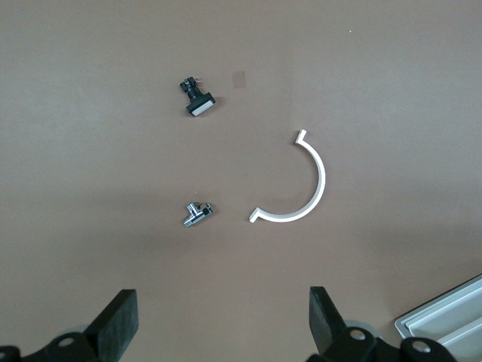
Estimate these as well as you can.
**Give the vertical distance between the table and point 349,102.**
0 millimetres

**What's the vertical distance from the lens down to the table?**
552 millimetres

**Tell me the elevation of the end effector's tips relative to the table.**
398 millimetres

